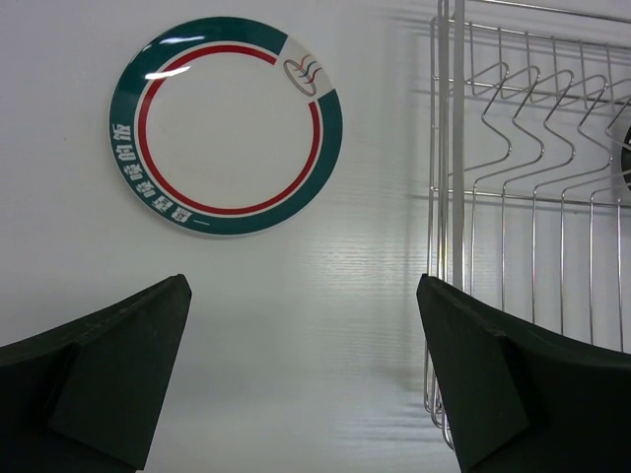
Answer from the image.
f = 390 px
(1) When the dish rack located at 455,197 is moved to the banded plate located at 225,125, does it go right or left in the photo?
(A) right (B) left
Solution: (B)
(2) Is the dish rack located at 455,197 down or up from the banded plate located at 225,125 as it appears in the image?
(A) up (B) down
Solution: (B)
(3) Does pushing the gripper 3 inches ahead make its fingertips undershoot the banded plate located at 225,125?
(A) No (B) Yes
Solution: (B)
